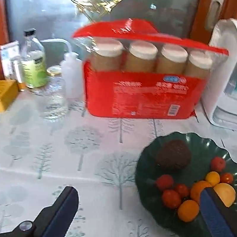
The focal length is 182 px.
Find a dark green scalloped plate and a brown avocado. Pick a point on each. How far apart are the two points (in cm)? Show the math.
Dark green scalloped plate: pixel (232, 165), depth ≈ 37.7 cm
Brown avocado: pixel (173, 154), depth ≈ 34.0 cm
Difference in the image plane ≈ 15.5 cm
Depth difference = 37.7 - 34.0 = 3.7 cm
Total distance = √(difference in the image plane² + depth difference²) = √(15.5² + 3.7²) = 15.9 cm
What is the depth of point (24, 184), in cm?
30.5
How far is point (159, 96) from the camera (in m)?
0.41
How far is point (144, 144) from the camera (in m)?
0.42
